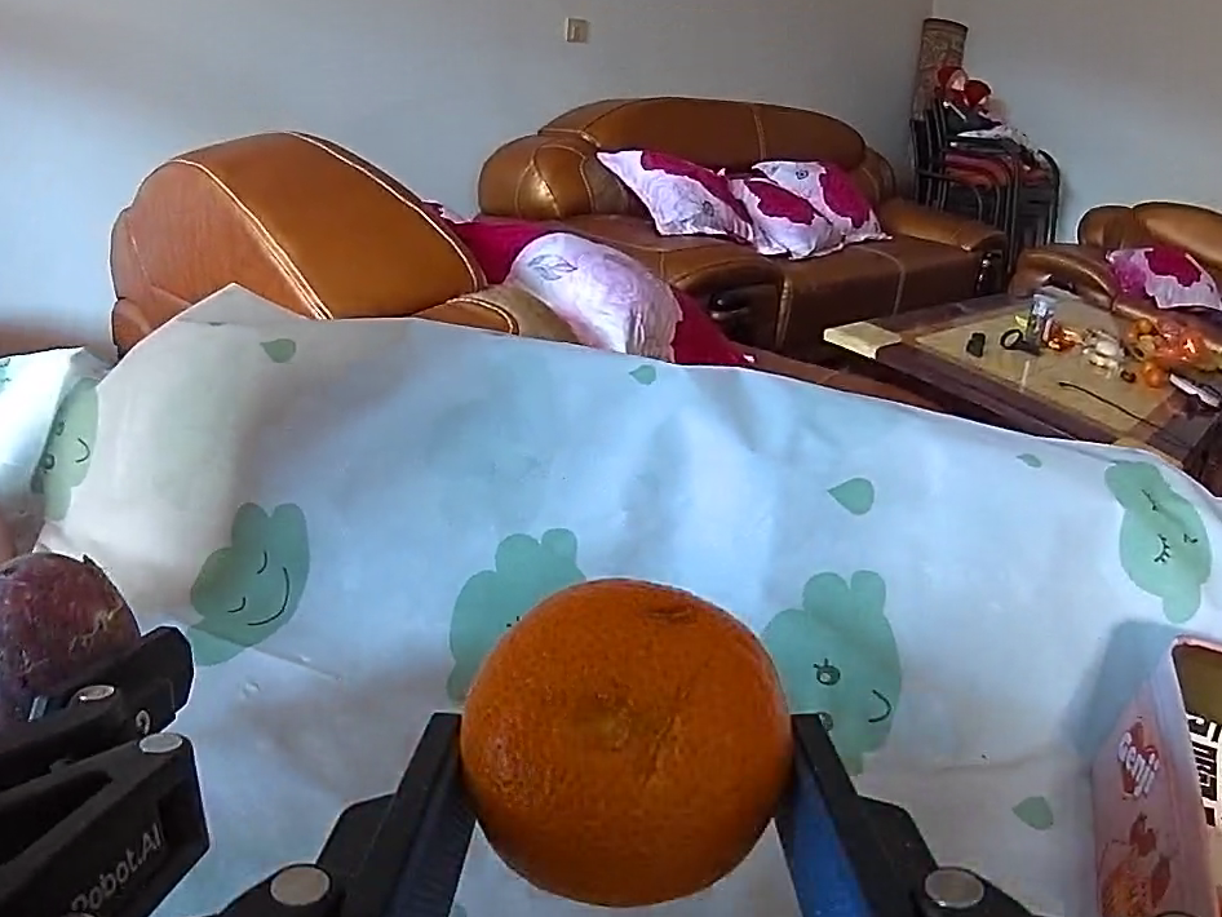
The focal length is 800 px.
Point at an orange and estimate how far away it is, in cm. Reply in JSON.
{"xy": [627, 726], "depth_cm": 9.5}
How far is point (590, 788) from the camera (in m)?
0.09
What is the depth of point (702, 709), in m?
0.10
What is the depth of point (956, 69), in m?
3.44
